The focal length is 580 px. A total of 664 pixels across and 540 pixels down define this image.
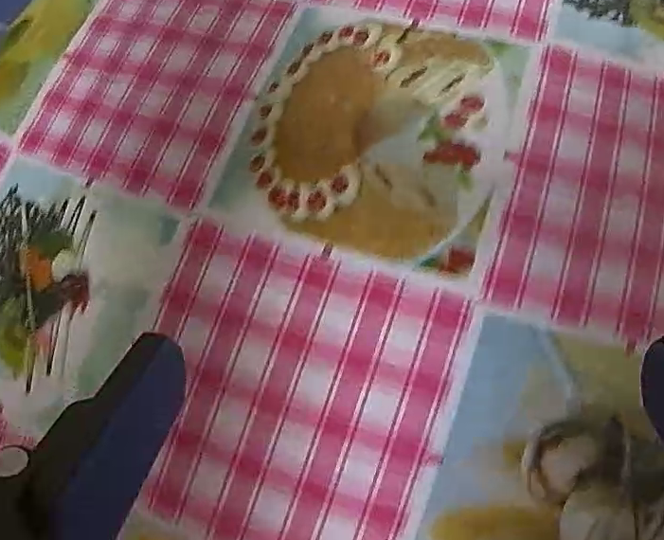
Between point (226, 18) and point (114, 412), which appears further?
point (226, 18)

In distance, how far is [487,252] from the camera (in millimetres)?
217

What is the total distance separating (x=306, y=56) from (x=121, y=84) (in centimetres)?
9.9

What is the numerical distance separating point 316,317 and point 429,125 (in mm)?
93

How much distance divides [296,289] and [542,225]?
0.325 ft

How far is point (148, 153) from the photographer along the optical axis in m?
0.260

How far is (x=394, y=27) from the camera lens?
25.5 centimetres

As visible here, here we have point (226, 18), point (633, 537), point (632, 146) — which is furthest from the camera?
point (226, 18)

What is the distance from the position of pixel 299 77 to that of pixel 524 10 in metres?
0.111

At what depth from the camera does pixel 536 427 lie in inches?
7.72

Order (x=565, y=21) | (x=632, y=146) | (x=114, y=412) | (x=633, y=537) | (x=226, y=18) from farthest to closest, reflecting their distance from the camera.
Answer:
(x=226, y=18)
(x=565, y=21)
(x=632, y=146)
(x=633, y=537)
(x=114, y=412)

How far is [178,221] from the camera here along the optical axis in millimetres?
247

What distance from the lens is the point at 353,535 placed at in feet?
0.647

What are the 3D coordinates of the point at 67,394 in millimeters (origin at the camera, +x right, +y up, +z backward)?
(-116, -58, -234)

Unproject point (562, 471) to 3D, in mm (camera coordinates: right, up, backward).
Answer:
(79, -75, -190)

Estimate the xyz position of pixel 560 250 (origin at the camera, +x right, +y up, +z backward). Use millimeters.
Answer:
(87, 6, -211)

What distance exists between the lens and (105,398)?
9.2 centimetres

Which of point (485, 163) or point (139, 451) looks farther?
point (485, 163)

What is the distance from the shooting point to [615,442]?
188mm

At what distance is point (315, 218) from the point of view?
0.235 m

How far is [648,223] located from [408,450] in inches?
5.05

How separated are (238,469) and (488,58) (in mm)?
202

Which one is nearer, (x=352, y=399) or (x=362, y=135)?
(x=352, y=399)
